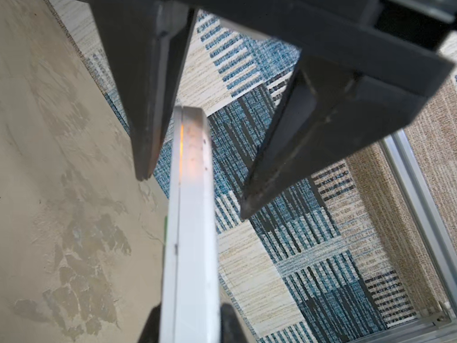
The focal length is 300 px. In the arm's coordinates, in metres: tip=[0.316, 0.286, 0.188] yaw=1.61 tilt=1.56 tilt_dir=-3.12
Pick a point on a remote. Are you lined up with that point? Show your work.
Remote: pixel (191, 237)
Where the gripper would land if lowered vertically: below the picture
Gap right in the picture ~ -0.020 m
Gap up in the picture ~ 0.010 m
Picture right, in the arm's axes = (cos(yaw), sin(yaw)) = (cos(1.61), sin(1.61)) = (-0.039, 0.999)
Picture up, in the arm's axes = (-sin(yaw), cos(yaw)) = (-0.999, -0.039)
Move = gap right * picture right + gap up * picture up = -0.020 * (-0.039, 0.999) + 0.010 * (-0.999, -0.039) = (-0.009, -0.020) m
Target = tip + move = (0.316, 0.286) + (-0.009, -0.020) = (0.307, 0.266) m
Length of the move = sqrt((-0.009)**2 + (-0.020)**2) = 0.022 m
Lined up (within 0.02 m)? 0.022 >= 0.02, so no
